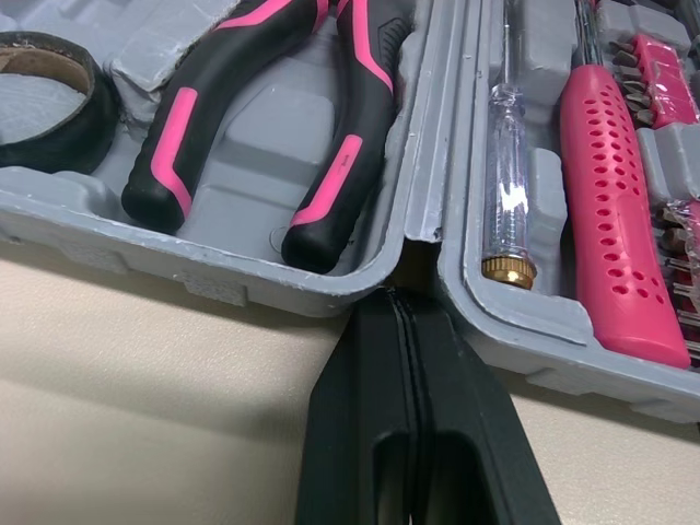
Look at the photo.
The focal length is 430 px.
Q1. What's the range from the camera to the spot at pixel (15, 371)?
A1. roughly 85 millimetres

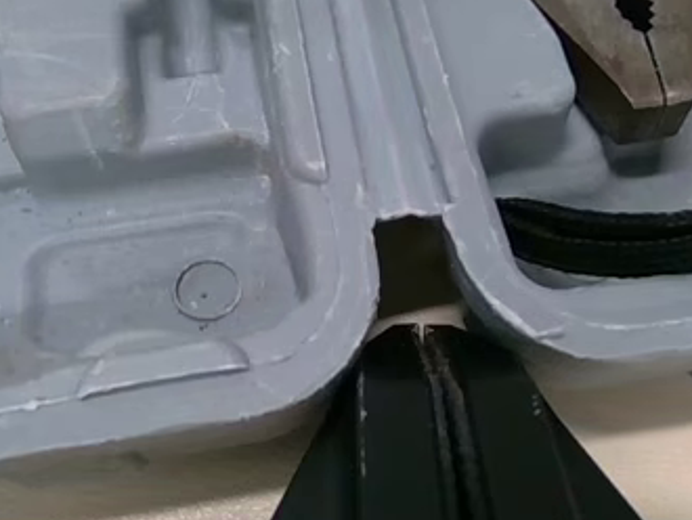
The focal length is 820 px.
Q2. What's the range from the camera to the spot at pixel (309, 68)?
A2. roughly 98 millimetres

